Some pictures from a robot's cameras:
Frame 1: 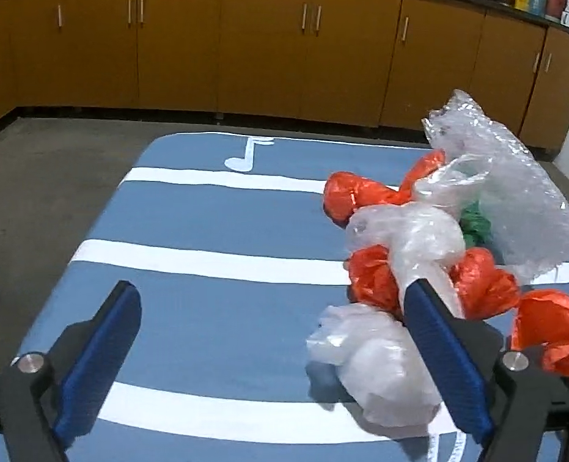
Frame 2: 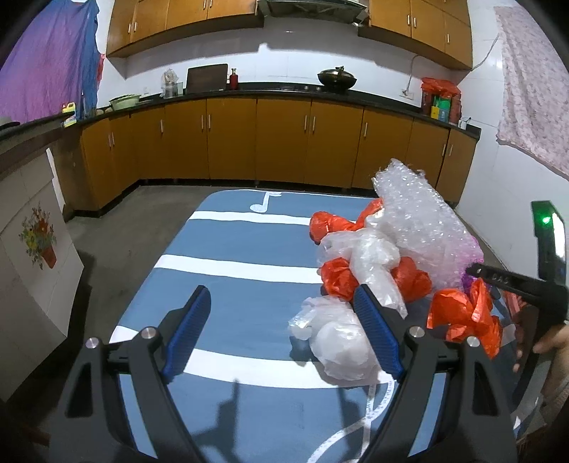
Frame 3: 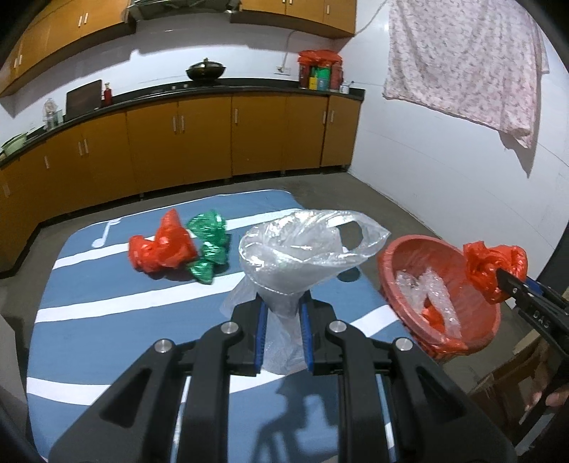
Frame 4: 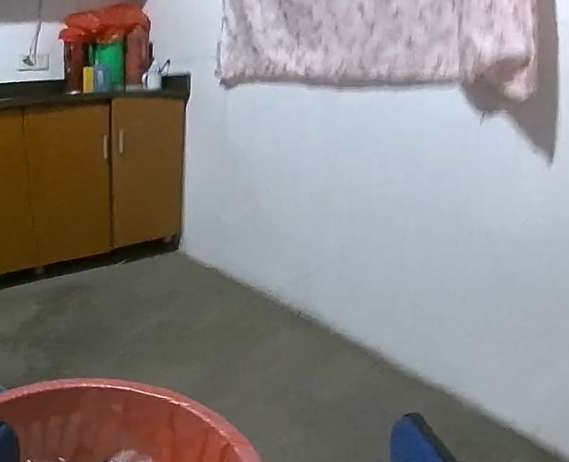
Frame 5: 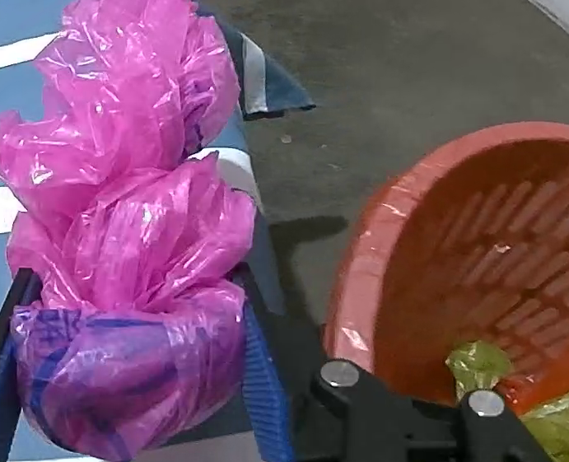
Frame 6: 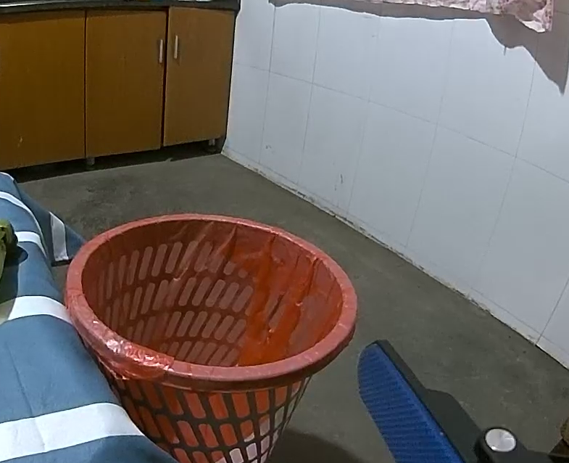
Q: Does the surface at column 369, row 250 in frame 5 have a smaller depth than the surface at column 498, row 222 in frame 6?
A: yes
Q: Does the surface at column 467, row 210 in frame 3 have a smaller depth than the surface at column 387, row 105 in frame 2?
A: yes
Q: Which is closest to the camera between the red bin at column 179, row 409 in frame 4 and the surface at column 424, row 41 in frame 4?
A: red bin at column 179, row 409 in frame 4
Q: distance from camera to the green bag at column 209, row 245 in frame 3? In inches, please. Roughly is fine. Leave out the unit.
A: 11
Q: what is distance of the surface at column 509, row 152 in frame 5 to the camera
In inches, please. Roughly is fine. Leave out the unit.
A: 10
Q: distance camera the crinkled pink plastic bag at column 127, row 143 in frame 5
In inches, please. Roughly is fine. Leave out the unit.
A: 4
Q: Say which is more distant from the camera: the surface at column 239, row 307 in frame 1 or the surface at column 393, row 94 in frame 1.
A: surface at column 393, row 94 in frame 1
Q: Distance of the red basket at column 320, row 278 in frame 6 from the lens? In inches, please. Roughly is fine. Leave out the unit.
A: 19
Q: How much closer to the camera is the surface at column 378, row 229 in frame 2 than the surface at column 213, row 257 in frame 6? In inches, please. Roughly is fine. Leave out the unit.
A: 12
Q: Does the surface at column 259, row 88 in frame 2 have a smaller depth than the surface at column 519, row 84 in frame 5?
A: no
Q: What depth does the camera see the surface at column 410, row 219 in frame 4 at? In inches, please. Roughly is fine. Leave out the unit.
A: 50
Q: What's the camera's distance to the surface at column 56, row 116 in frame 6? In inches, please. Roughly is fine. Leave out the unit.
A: 64
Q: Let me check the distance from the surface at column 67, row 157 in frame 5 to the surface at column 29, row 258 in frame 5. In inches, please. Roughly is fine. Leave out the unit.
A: 1
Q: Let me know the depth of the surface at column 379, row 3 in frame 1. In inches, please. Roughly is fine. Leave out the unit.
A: 52
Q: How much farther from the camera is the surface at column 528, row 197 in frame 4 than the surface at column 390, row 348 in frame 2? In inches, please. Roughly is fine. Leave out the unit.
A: 37
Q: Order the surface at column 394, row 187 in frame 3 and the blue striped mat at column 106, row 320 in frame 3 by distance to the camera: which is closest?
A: blue striped mat at column 106, row 320 in frame 3
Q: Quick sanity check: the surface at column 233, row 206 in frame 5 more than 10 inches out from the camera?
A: no
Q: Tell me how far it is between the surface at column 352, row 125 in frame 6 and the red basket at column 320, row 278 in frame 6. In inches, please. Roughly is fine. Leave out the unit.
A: 50
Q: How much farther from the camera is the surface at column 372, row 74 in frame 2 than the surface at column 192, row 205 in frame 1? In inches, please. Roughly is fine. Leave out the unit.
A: 46
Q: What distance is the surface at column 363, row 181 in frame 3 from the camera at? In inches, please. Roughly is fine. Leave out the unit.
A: 76
